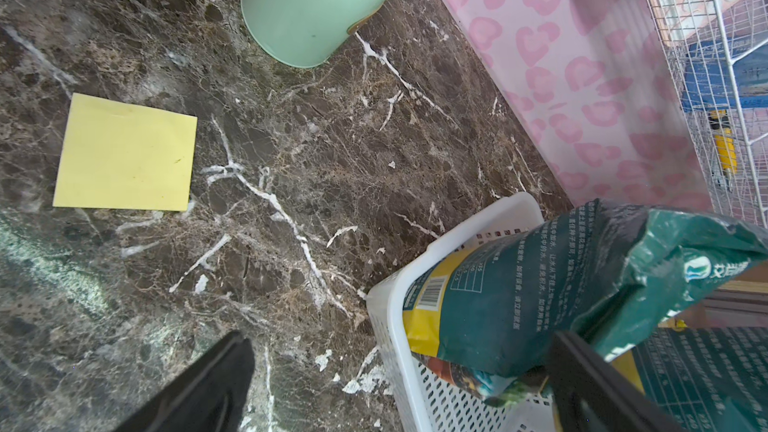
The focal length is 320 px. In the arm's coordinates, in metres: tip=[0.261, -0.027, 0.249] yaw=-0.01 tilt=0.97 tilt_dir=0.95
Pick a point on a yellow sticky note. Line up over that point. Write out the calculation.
Yellow sticky note: pixel (127, 153)
Spot straight below the gripper: (222, 295)
Offset right in the picture ~ -0.082 m
Offset up in the picture ~ 0.100 m
Picture right, in the arm's axes = (cos(yaw), sin(yaw)) = (cos(-0.01), sin(-0.01)) = (1.000, -0.010)
Picture up, in the arm's axes = (-sin(yaw), cos(yaw)) = (0.010, 1.000)
Move = offset right * picture right + offset up * picture up = -0.082 * (1.000, -0.010) + 0.100 * (0.010, 1.000) = (-0.081, 0.101) m
New position = tip + move = (0.261, -0.027) + (-0.081, 0.101) = (0.180, 0.074) m
Length of the move = sqrt((-0.081)**2 + 0.101**2) = 0.129 m
Lined up already (within 0.02 m)? 0.129 >= 0.02, so no
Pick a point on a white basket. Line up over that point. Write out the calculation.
White basket: pixel (446, 419)
Spot straight below the gripper: (222, 295)
Offset right in the picture ~ 0.264 m
Offset up in the picture ~ -0.148 m
Picture right, in the arm's axes = (cos(yaw), sin(yaw)) = (cos(-0.01), sin(-0.01)) = (1.000, -0.010)
Picture up, in the arm's axes = (-sin(yaw), cos(yaw)) = (0.010, 1.000)
Move = offset right * picture right + offset up * picture up = 0.264 * (1.000, -0.010) + (-0.148) * (0.010, 1.000) = (0.263, -0.151) m
New position = tip + move = (0.261, -0.027) + (0.263, -0.151) = (0.524, -0.178) m
Length of the move = sqrt(0.263**2 + (-0.151)**2) = 0.303 m
Lined up already (within 0.02 m)? 0.303 >= 0.02, so no
